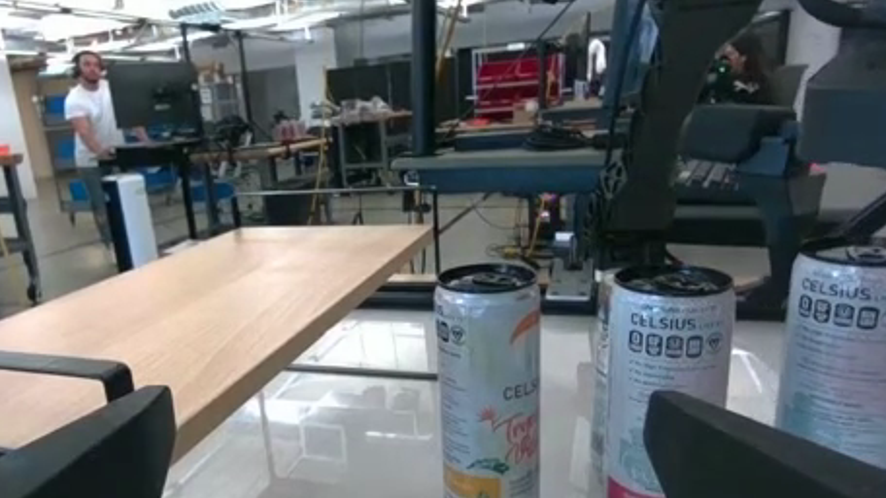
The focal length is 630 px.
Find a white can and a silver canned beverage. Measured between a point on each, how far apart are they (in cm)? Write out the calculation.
White can: at (486, 292), depth ≈ 32.6 cm
Silver canned beverage: at (865, 283), depth ≈ 28.0 cm
Gap across the image ≈ 16.2 cm
Depth gap = 32.6 - 28.0 = 4.6 cm
Straight-line distance = sqrt(gap across the image^2 + depth gap^2) = sqrt(16.2^2 + 4.6^2) = 16.8 cm
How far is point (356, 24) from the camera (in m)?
4.31
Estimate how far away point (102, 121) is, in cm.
372.6
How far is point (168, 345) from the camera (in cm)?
31.2
